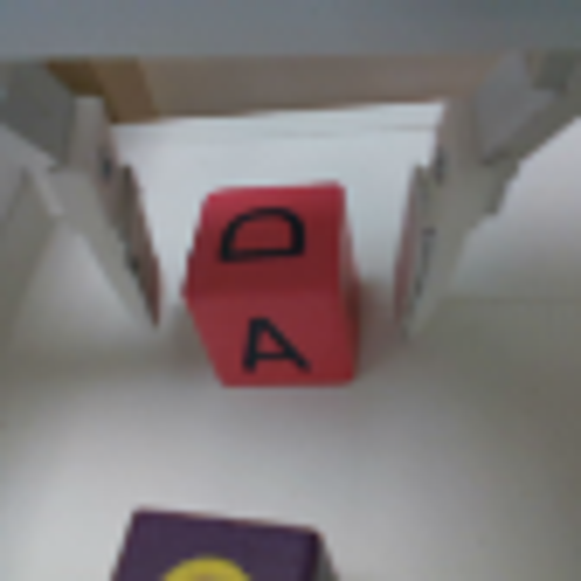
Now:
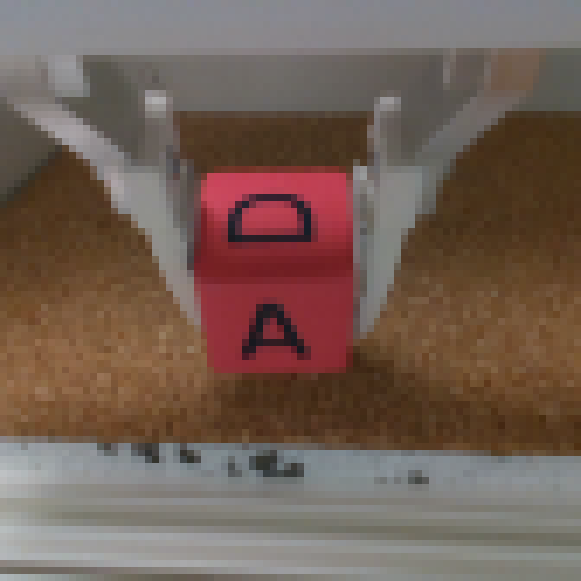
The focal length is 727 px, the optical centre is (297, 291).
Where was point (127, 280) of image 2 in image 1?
out of view
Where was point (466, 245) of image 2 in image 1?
out of view
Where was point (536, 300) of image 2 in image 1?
out of view
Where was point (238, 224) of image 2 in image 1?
moved
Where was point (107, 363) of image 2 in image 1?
out of view
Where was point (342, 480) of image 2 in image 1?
out of view
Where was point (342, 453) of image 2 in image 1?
out of view
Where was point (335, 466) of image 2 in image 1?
out of view
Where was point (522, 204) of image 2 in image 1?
out of view
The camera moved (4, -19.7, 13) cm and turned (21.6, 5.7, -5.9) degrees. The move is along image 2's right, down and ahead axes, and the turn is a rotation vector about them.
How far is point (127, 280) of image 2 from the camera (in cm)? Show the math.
Match in image 1: out of view, so can't triangulate
Depth by eye: about 25.7 cm
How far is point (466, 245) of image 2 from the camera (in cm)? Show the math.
Match in image 1: out of view, so can't triangulate
Depth by eye: about 27.5 cm
